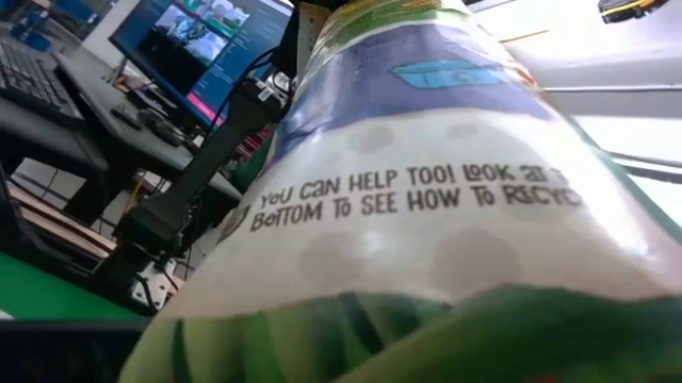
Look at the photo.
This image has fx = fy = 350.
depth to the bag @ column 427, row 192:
62 mm
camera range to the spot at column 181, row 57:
1156 mm
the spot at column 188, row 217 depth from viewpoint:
550 mm
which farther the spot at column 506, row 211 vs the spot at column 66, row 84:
the spot at column 66, row 84
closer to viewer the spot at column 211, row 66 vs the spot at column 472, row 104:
the spot at column 472, row 104
